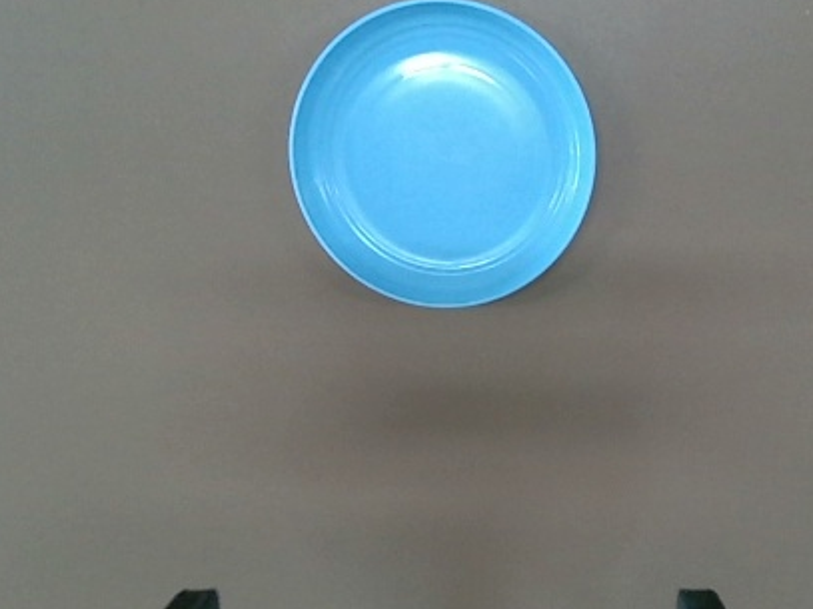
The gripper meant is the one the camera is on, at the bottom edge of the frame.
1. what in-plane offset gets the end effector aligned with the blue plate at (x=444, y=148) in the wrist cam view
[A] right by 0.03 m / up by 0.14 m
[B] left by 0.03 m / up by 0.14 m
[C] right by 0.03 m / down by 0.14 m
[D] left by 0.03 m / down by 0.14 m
B
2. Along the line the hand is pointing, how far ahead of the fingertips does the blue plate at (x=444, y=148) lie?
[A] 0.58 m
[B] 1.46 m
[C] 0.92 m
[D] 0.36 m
D
